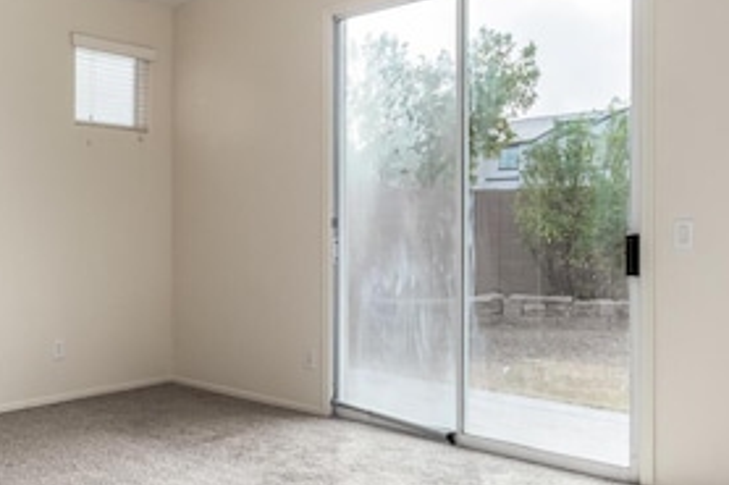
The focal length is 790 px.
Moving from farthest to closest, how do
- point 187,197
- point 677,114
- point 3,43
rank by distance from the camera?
point 187,197, point 3,43, point 677,114

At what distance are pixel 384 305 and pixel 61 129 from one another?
2.31 meters

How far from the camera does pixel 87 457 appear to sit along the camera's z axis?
12.3 feet

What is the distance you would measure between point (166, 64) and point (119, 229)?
1224 mm

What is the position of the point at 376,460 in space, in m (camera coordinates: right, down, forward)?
(0.04, 1.05, 3.87)

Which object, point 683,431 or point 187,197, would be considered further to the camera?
point 187,197

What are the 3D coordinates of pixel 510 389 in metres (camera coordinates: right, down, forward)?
(0.69, 0.72, 4.01)

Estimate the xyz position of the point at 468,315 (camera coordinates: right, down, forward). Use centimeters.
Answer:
(51, 38, 416)

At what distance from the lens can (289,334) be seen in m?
4.86

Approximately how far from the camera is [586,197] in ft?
12.3

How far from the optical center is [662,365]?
352 centimetres

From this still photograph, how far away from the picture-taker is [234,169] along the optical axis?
5120 mm

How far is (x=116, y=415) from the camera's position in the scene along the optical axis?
455cm

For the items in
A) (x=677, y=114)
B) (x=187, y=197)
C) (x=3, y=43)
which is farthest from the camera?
(x=187, y=197)

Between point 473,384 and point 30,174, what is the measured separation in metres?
2.89

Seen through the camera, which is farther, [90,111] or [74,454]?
[90,111]

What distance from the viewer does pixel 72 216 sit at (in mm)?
4908

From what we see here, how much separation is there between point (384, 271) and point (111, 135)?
2.09 meters

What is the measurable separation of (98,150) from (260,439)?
222cm

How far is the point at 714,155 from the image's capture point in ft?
11.0

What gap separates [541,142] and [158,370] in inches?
123

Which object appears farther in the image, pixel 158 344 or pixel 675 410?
pixel 158 344

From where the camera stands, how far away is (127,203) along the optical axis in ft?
17.2
